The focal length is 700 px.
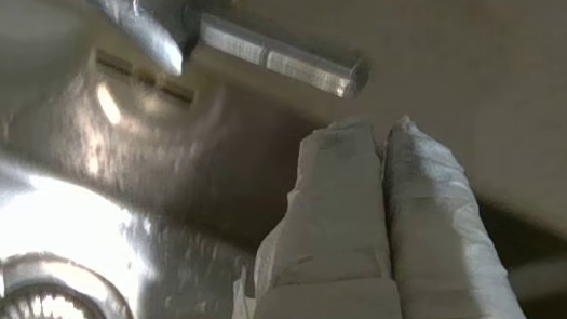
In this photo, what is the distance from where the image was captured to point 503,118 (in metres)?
0.35

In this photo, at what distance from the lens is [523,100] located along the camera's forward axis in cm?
35.7

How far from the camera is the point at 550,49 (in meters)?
0.37

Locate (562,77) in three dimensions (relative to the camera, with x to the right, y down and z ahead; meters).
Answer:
(0.148, -0.044, 0.366)

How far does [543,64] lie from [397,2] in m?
0.09

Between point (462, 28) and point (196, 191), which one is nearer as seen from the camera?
point (462, 28)

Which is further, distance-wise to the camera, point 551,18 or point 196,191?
point 196,191

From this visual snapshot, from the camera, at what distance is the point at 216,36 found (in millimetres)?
243

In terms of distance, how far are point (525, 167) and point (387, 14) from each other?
103 mm

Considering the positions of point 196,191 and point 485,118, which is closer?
point 485,118

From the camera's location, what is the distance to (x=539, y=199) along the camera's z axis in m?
0.35

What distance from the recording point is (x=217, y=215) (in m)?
0.50

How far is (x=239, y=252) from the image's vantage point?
0.52 meters

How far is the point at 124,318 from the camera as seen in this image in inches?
18.87

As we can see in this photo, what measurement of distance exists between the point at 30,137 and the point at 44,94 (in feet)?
0.21

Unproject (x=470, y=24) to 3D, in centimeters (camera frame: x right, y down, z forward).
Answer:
(9.7, -7.0, 35.9)

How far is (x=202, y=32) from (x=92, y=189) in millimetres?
282
